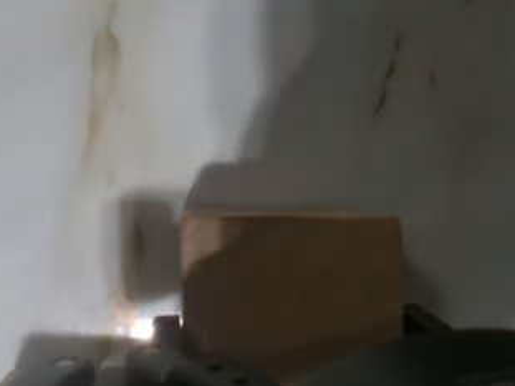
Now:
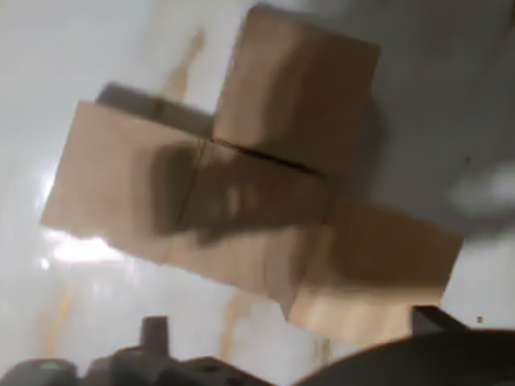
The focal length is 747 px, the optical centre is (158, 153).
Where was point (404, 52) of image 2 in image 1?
[430, 178]
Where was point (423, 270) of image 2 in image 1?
out of view
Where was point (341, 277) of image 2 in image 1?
out of view
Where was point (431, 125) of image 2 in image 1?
[501, 271]
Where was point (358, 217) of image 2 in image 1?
out of view
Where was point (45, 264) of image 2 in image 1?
out of view
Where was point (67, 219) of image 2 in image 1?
out of view
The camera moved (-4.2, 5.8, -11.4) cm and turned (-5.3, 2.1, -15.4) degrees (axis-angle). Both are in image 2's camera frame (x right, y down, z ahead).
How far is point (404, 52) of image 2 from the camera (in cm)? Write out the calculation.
Match in image 1: (430, 178)
Lens distortion: small
With the camera's turn undone = (430, 178) rotated by (5.3, -2.1, 15.4) degrees = (392, 176)
Disparity in y = 176 - 52 = 124 px
Pixels from centre = 176 - 153 = 23 px
Depth = (focal length × move down - pixels from centre × move ahead) / disparity = (747 × 5.8 - 23 × (-11.4)) / 124 = (4332.6 - (-262.2)) / 124 = 4594.8 / 124 = 37.1 cm
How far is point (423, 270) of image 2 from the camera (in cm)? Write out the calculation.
Match in image 1: out of view, so can't triangulate
Depth ≈ 32.0 cm
